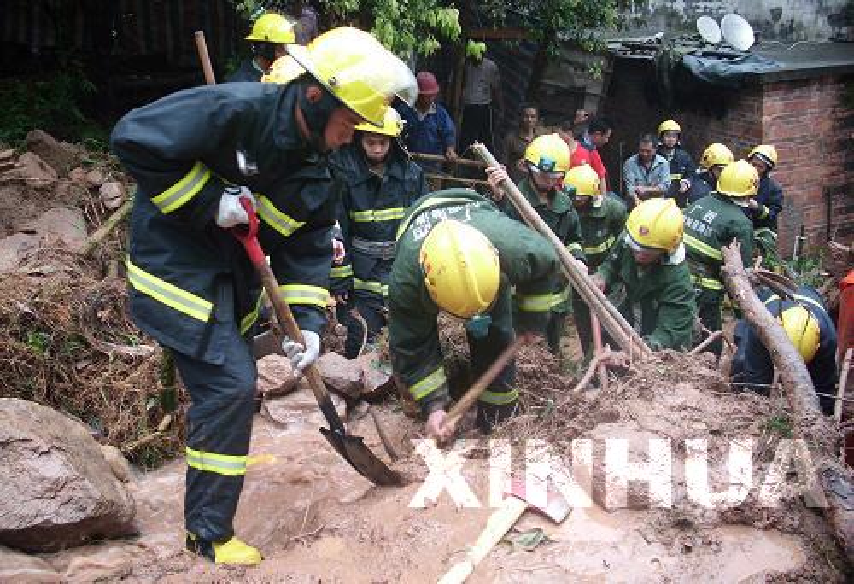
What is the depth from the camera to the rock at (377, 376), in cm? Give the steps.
Opposite edges: (371, 351), (371, 396)
Physical size parallel to the image plane ≈ 24.2 cm
Size in pixels = 396 - 351 = 45 px
Focal length ≈ 890 px
Distance from the camera = focal length · physical size / size in pixels = 890 · 24.2 / 45 = 478.6 cm
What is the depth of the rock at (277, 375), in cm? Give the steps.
Opposite edges: (275, 353), (275, 396)
Physical size parallel to the image plane ≈ 22.8 cm
Size in pixels = 396 - 353 = 43 px
Distance from the camera = focal length · physical size / size in pixels = 890 · 22.8 / 43 = 471.9 cm
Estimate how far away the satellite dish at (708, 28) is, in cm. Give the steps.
Opposite edges: (708, 16), (708, 43)
Physical size parallel to the image plane ≈ 32.5 cm
Size in pixels = 43 - 16 = 27 px
Distance from the camera = focal length · physical size / size in pixels = 890 · 32.5 / 27 = 1071.3 cm
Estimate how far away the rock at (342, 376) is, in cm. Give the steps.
Opposite edges: (320, 376), (363, 376)
Physical size parallel to the image plane ≈ 22.4 cm
Size in pixels = 363 - 320 = 43 px
Distance from the camera = focal length · physical size / size in pixels = 890 · 22.4 / 43 = 463.6 cm
